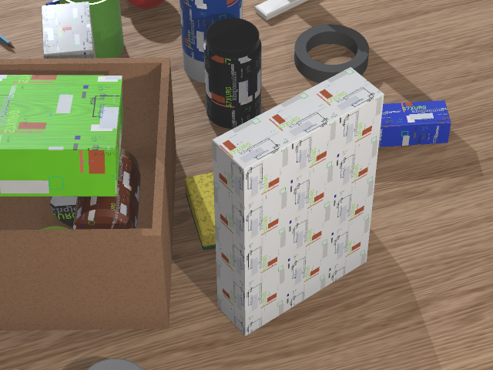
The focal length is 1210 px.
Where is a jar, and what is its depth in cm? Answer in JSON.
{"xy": [233, 72], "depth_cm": 160.8}
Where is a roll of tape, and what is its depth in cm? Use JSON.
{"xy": [330, 37], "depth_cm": 180.9}
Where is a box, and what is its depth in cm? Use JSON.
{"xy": [295, 198], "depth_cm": 133.2}
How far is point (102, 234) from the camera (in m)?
1.331
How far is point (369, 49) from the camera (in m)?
1.808
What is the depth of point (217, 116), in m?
1.675
